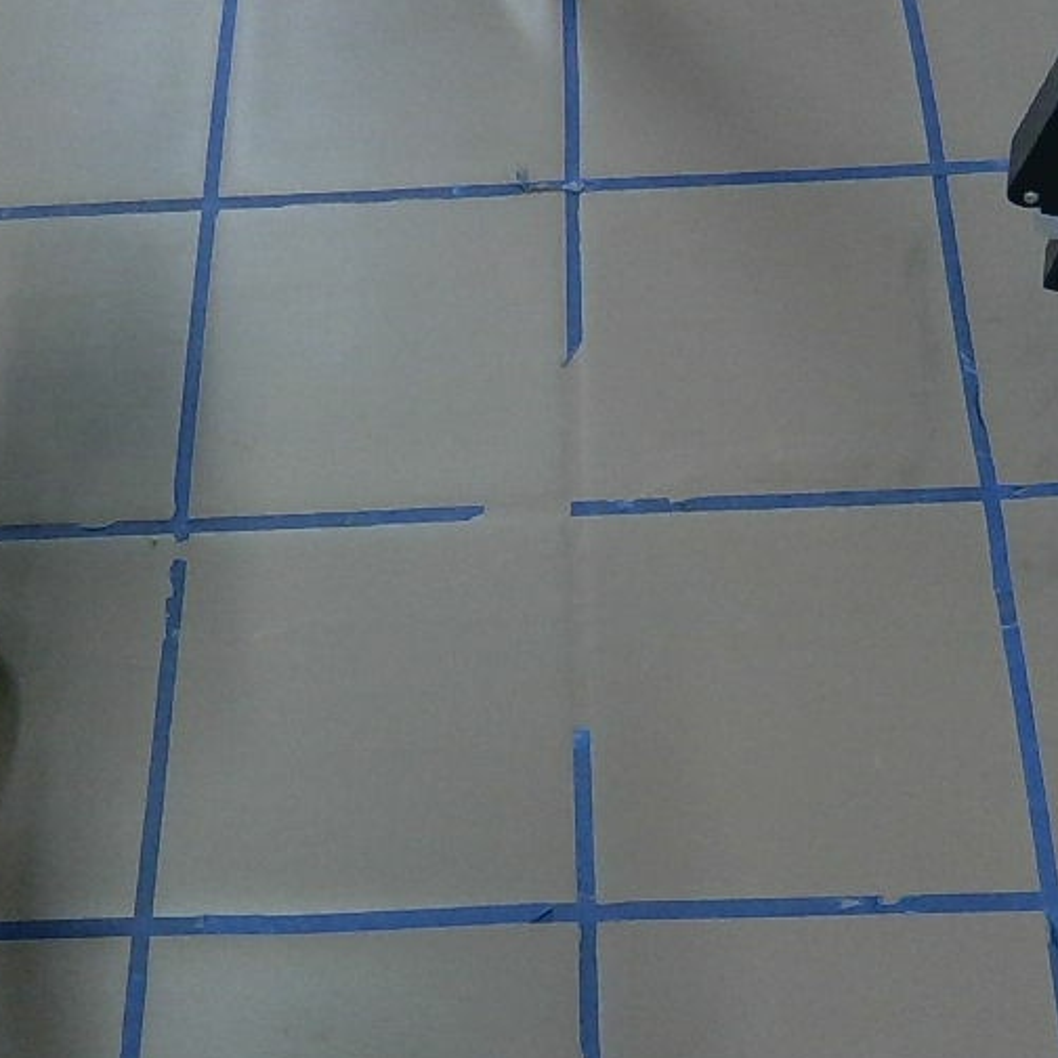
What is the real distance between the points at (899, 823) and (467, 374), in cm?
37.7
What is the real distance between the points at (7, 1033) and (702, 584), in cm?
45.1
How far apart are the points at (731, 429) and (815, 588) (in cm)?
11.4
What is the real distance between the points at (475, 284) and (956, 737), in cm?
41.2
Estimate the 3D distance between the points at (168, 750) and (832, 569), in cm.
39.7
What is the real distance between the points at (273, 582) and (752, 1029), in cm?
37.0
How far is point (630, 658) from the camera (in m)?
0.841
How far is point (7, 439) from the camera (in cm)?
93.1
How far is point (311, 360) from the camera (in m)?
0.939
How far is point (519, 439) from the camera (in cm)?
90.9
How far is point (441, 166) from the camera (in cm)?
99.5
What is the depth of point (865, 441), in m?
0.895
